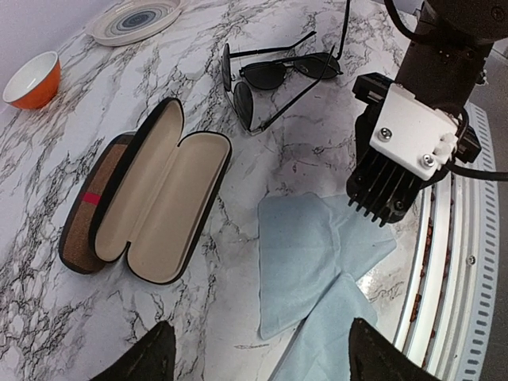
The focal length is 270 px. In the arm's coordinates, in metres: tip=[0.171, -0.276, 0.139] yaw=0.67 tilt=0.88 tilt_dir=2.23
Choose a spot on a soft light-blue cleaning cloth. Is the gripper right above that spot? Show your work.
Soft light-blue cleaning cloth: at (314, 238)
Going straight down, the gripper lands at: (260, 325)
Offset right in the picture ≈ 0.051 m
Offset up in the picture ≈ 0.077 m
Picture right, in the arm's axes = (cos(yaw), sin(yaw)) = (cos(0.67), sin(0.67)) = (0.784, 0.621)
Picture up, in the arm's axes = (-sin(yaw), cos(yaw)) = (-0.621, 0.784)
Move = offset right × picture right + offset up × picture up = 0.051 × (0.784, 0.621) + 0.077 × (-0.621, 0.784) = (-0.008, 0.092) m
New position = tip + move = (0.171, -0.276) + (-0.008, 0.092) = (0.163, -0.184) m
Distance to move = √((-0.008)² + 0.092²) = 0.092 m
Lined up (within 0.02 m)? 0.092 ≥ 0.02, so no
